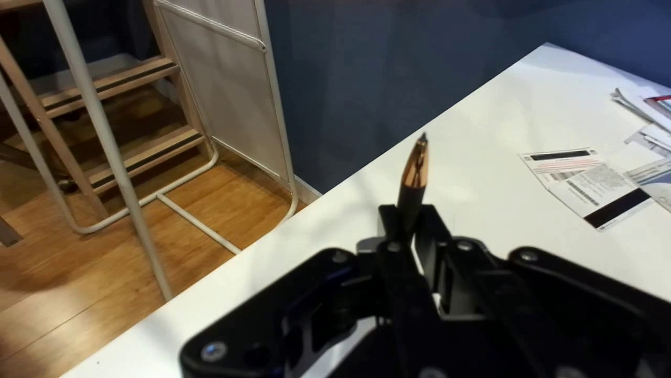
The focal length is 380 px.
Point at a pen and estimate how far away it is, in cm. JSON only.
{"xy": [414, 171], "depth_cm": 15.3}
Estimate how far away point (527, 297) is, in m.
0.095
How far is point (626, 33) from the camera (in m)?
0.507
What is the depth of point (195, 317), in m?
0.229
